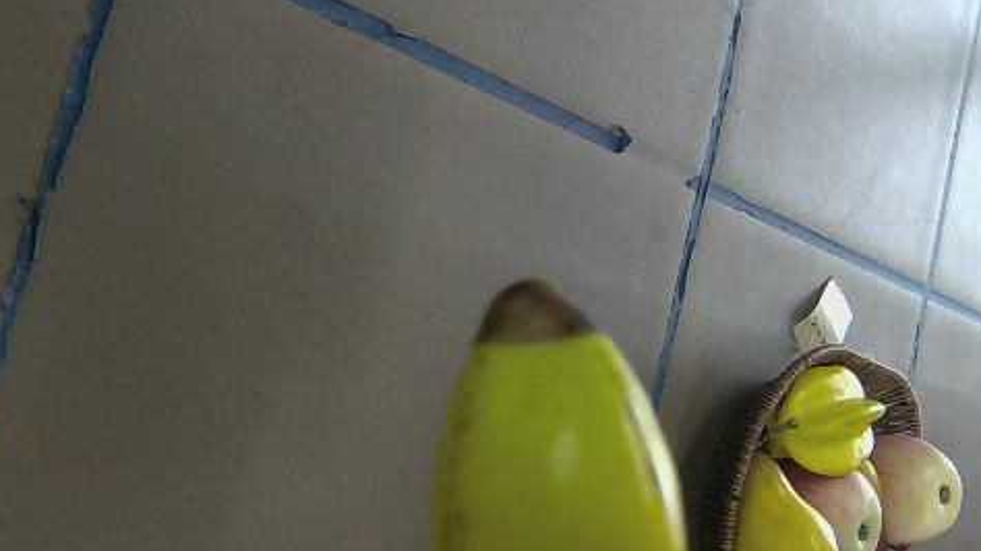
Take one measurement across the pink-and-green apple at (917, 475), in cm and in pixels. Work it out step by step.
Physical size ≈ 7.4 cm
Opposite edges: (911, 436), (927, 537)
Size in the image = √((927 - 911)² + (537 - 436)²) = 102 px
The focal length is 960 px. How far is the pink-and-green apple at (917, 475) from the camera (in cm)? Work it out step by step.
Distance from the camera = focal length · physical size / size in the image = 960 · 7.4 / 102 = 69.6 cm
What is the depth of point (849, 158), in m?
0.762
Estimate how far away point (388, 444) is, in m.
0.451
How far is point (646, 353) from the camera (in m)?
0.590
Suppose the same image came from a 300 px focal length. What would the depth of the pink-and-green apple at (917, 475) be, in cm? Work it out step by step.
Distance from the camera = focal length · physical size / size in the image = 300 · 7.4 / 102 = 21.8 cm
